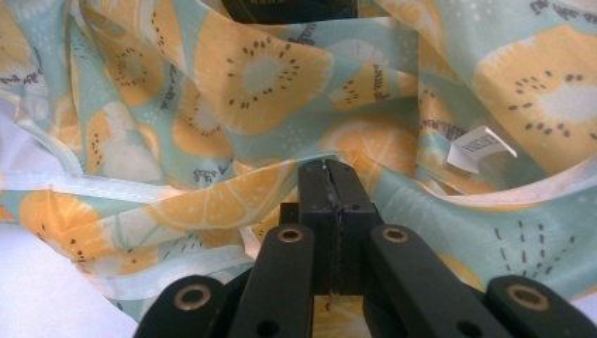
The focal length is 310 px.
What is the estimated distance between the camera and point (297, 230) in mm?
72

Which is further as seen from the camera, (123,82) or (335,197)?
(123,82)

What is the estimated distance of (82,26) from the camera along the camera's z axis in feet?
0.489

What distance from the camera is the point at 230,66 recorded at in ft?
0.313

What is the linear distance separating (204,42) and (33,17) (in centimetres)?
10.8

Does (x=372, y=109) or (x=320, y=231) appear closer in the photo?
(x=320, y=231)

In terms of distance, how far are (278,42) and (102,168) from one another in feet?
0.259

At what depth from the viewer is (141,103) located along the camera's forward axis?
0.163 m

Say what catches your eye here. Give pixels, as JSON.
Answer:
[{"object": "small white label", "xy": [482, 148]}]

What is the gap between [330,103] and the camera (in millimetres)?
113

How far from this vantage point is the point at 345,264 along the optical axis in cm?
7.7

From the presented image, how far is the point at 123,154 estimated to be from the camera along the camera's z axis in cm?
11.4

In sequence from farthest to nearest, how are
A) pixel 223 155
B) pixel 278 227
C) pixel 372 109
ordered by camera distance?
pixel 223 155 → pixel 372 109 → pixel 278 227

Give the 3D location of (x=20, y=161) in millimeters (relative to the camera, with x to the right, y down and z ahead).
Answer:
(-155, -4, 169)

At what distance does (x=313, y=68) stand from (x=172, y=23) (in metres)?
0.048

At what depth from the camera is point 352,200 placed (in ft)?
0.261

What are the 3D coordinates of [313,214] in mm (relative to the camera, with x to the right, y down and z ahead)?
(4, 12, 76)

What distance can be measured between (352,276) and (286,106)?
2.47 inches
